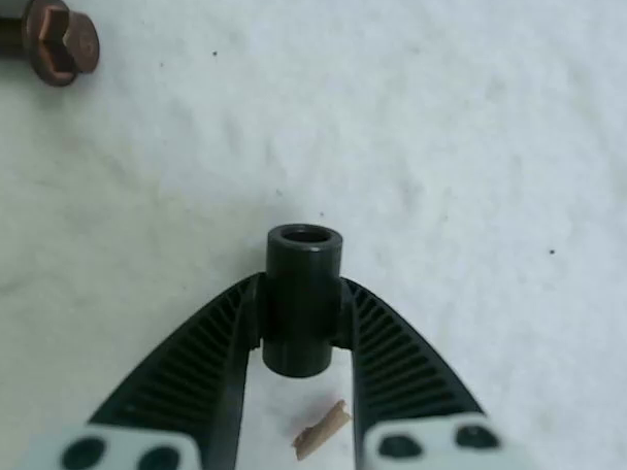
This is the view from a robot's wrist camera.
- true distance the sleeve seen at <303, 258> to the point at <508, 134> (mm): 69
- the point at <35, 145> distance from viewpoint (mm): 131
- the sleeve seen at <303, 258> z-depth (mm): 110
- distance the point at <35, 145> to the point at <522, 226> (mm): 139
- depth to the point at <416, 164> (mm): 131
